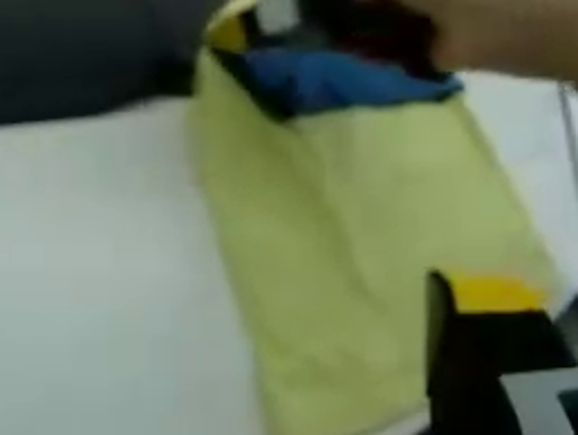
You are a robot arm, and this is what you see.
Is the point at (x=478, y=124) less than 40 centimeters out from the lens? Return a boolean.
false
